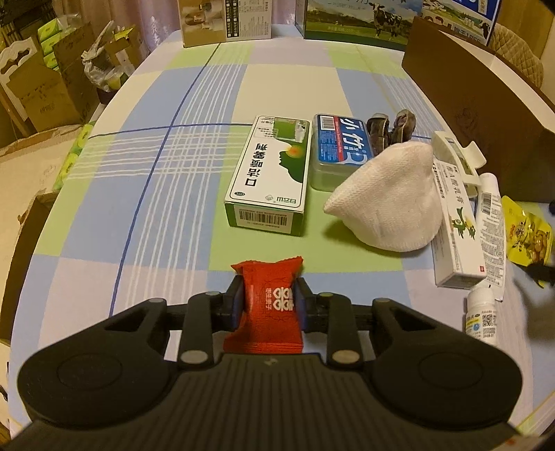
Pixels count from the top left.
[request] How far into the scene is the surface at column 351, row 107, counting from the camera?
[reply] 30.1 centimeters
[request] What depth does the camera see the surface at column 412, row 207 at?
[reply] 16.0 centimeters
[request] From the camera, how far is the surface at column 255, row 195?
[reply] 17.8 centimeters
